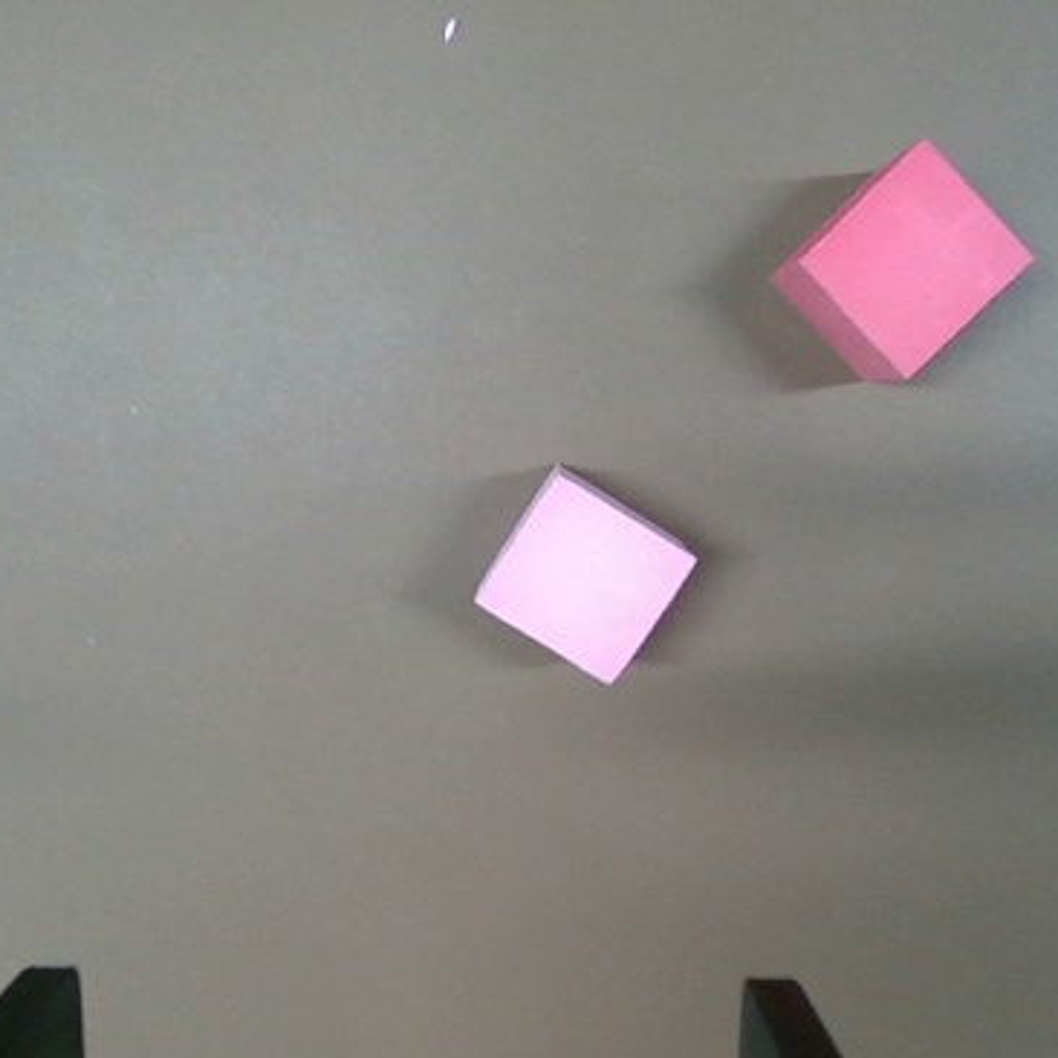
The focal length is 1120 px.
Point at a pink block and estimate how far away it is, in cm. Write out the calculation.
Position in the image: (914, 255)
Opposite edges: (842, 205), (960, 328)
Size in pixels = sqrt((960 - 842)**2 + (328 - 205)**2) = 170 px
Actual size ~ 6.2 cm
Distance = focal length * actual size / size in pixels = 1120 * 6.2 / 170 = 40.8 cm
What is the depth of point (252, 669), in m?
0.514
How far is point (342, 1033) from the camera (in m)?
0.545
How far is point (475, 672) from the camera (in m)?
0.505
